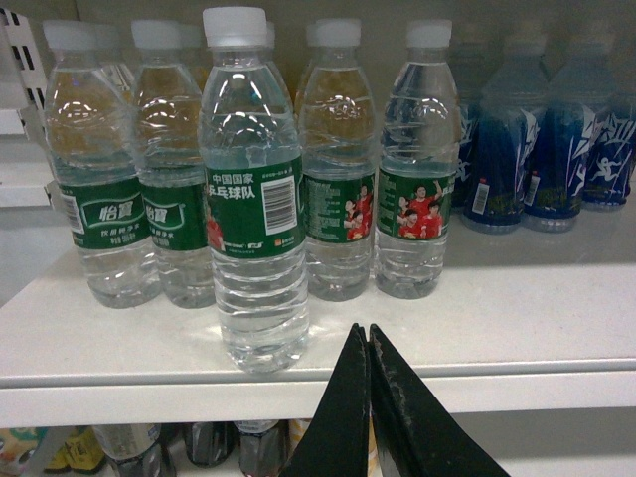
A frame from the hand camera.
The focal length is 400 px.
viewer distance to the white shelf at [516, 328] (m) = 0.330
the point at [536, 398] distance from viewpoint (m) = 0.295
the point at [364, 94] depth estimate (m) = 0.293
the point at [175, 94] compared to the point at [329, 400], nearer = point at [329, 400]
the point at [169, 334] or the point at [254, 328] in front = point at [254, 328]
the point at [486, 391] observed depth (m) = 0.292
